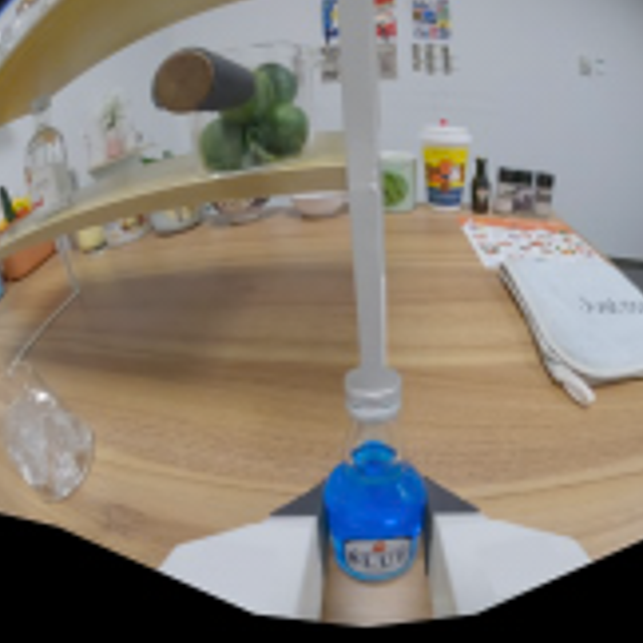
pixel of the wooden table:
<220, 347>
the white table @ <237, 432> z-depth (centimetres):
not found
the long pale tube @ <363, 148> depth from viewpoint (centimetres):
11
printed sheet (x, y):
<517, 240>
